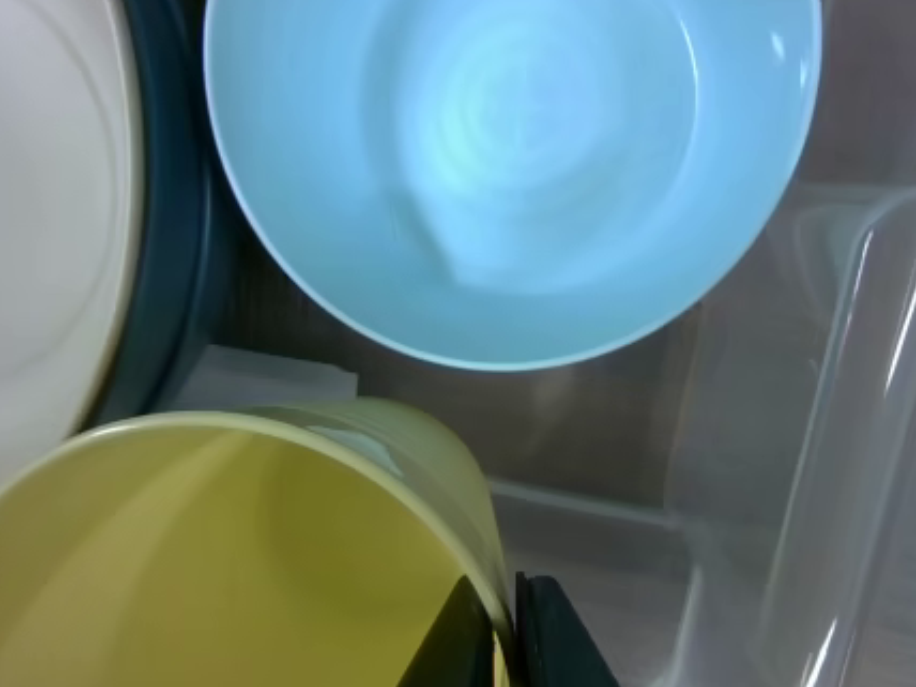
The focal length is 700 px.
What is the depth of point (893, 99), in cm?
19.2
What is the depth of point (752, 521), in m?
0.21
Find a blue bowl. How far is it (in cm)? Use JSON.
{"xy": [510, 131], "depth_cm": 18.0}
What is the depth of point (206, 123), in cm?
15.5
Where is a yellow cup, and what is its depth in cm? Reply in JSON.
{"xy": [187, 589], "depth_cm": 13.1}
